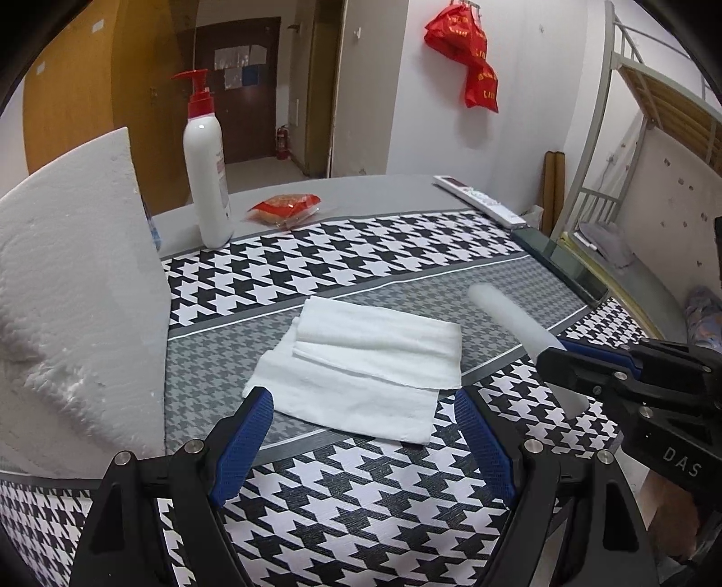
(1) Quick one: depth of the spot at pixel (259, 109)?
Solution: 2.594 metres.
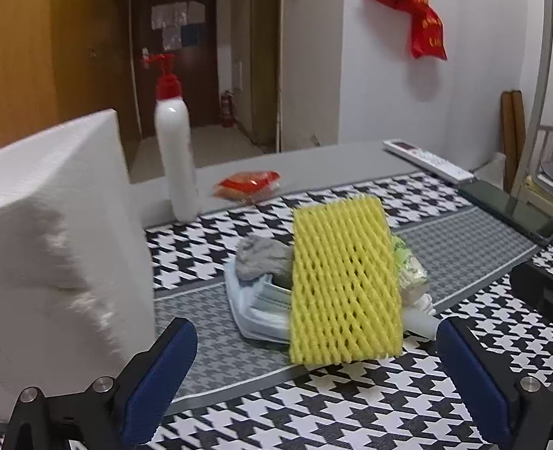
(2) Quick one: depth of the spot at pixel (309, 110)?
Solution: 1.623 metres.
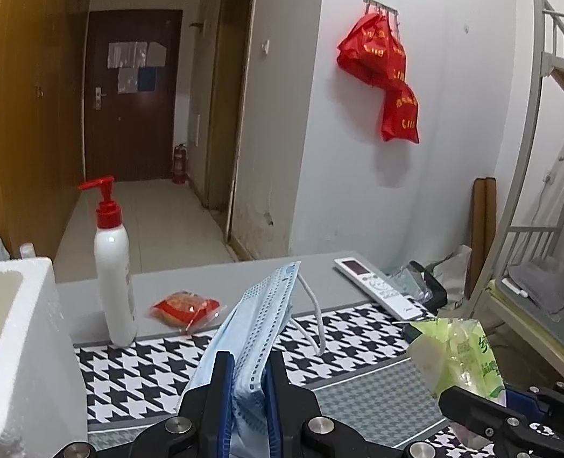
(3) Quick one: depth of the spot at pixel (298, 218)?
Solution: 1.499 metres.
